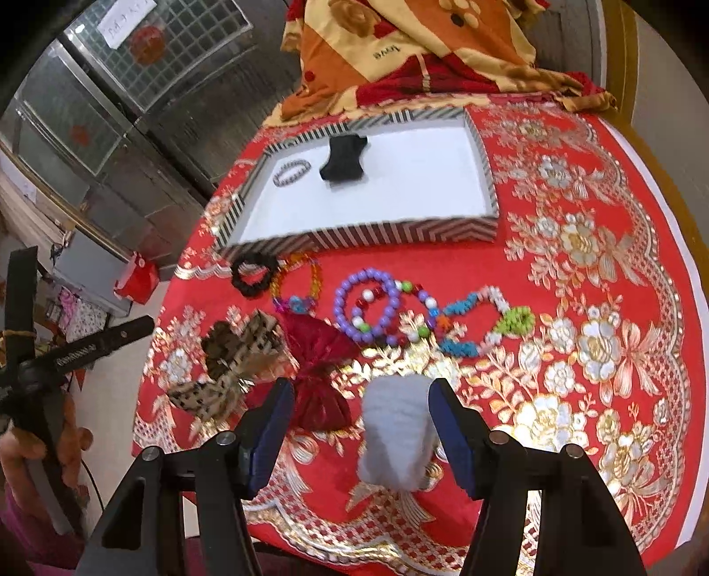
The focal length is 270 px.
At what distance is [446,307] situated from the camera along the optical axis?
214 mm

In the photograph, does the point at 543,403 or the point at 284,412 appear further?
the point at 543,403

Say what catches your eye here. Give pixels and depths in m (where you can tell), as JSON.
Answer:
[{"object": "black hair clip", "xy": [344, 158], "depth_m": 0.304}, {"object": "silver bracelet", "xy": [290, 172]}, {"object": "grey-white clip", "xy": [395, 437], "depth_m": 0.162}, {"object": "black scrunchie", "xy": [255, 276], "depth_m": 0.315}, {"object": "leopard-print bow", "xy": [231, 368], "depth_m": 0.250}, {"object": "purple bead bracelet", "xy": [367, 306]}]

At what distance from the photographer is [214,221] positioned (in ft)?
1.33

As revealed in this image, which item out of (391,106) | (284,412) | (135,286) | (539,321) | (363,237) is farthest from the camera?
(135,286)

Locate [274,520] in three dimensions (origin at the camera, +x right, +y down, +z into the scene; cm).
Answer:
(-7.7, 19.1, 19.2)

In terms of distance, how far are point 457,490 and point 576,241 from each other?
0.825 ft

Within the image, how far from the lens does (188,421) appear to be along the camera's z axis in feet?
0.88

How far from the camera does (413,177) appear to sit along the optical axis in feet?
0.96

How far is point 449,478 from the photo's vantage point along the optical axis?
16.9 centimetres

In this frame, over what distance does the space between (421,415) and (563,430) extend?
0.12m

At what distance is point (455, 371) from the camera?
0.661 ft

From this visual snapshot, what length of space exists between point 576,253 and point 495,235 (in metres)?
0.09

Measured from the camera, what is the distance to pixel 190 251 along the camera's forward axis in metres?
0.39

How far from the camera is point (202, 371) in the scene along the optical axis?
0.949 feet

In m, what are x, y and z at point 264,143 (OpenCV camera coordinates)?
(-0.204, -0.376, 0.490)

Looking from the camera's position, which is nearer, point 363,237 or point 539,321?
point 539,321

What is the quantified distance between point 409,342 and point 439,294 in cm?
5.0
